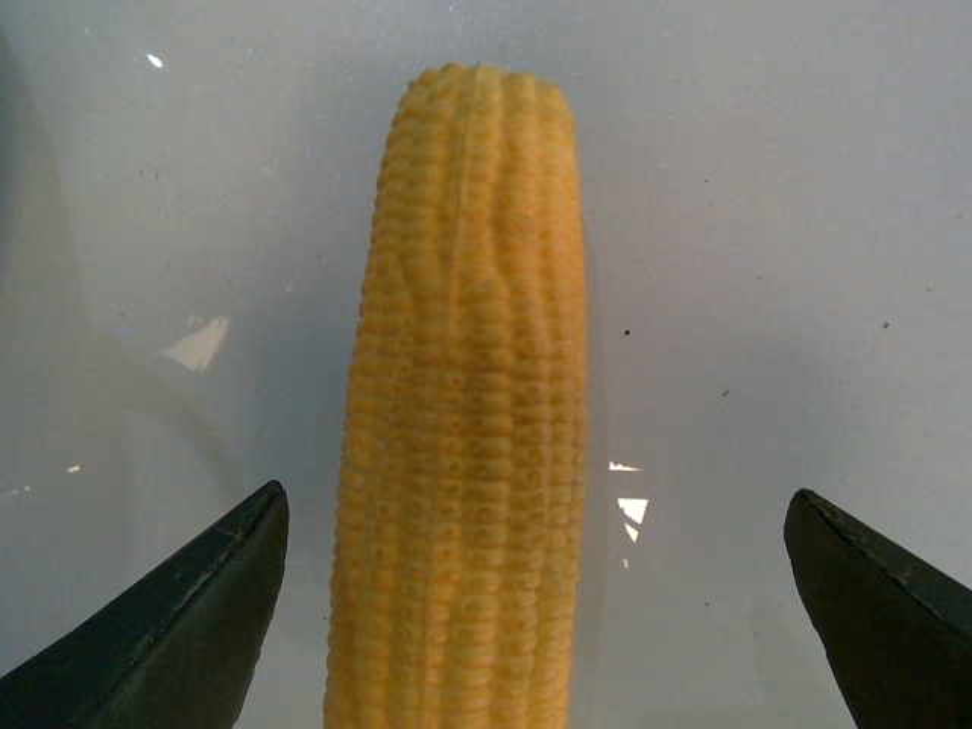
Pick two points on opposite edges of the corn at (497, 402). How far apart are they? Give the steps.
True size ≈ 4.6 cm
Edges: (346, 393), (584, 408)
Size in pixels = √((584 - 346)² + (408 - 393)²) = 238 px
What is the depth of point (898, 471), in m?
0.15
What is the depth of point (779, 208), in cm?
15.2
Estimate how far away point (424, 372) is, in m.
0.11
